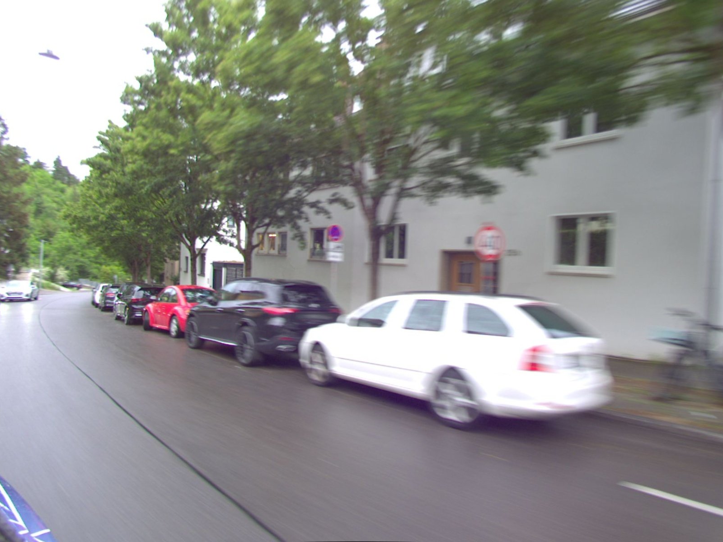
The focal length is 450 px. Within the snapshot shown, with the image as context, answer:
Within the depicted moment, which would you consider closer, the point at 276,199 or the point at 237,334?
the point at 237,334

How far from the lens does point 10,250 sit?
2083 inches

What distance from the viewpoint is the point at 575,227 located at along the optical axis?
12573 millimetres

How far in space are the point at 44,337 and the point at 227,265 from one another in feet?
50.8

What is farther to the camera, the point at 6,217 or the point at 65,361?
the point at 6,217

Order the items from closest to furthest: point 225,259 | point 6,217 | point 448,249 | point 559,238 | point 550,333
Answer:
point 550,333
point 559,238
point 448,249
point 225,259
point 6,217

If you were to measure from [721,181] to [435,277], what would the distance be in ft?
23.0

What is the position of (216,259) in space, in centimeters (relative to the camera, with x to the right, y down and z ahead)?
(-933, -70, 2905)

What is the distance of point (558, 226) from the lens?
1069cm

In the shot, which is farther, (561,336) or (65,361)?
(65,361)

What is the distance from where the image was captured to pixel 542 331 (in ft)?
14.4

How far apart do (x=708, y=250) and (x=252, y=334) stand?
851 cm

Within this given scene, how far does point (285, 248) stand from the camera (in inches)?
823

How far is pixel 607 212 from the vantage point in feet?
32.1

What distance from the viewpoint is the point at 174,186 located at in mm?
15841

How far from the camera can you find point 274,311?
25.5ft

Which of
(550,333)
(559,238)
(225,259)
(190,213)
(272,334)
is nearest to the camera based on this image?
(550,333)

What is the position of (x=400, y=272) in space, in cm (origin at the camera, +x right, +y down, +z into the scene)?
(126, 5, 1472)

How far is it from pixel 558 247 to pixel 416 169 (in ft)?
14.7

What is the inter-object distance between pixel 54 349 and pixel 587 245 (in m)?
13.4

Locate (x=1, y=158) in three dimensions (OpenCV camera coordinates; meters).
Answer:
(-40.56, -12.29, 50.66)

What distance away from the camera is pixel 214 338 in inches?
383

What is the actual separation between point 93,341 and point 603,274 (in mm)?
12091
